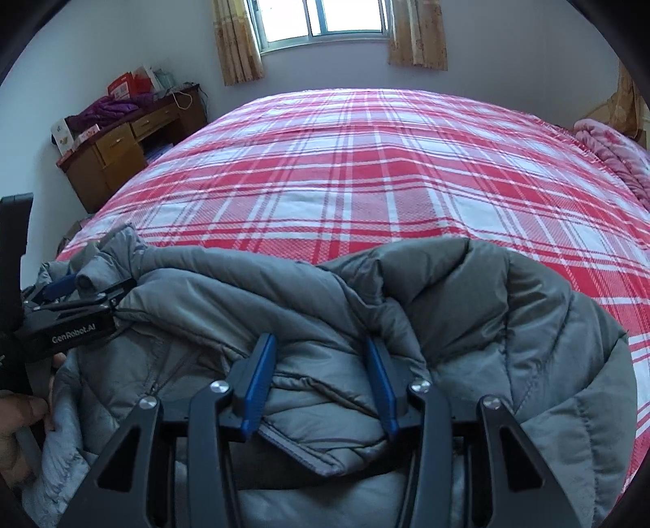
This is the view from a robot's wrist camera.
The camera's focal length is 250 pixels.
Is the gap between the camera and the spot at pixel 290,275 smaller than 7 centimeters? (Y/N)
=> N
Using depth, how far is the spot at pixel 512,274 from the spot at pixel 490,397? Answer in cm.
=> approx. 7.5 centimeters
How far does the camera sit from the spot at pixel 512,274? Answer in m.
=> approx. 0.106 meters
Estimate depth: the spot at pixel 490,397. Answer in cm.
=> approx. 6.5 centimeters
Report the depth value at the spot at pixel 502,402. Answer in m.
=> approx. 0.060 meters
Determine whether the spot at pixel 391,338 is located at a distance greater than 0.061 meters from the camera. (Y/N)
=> Y
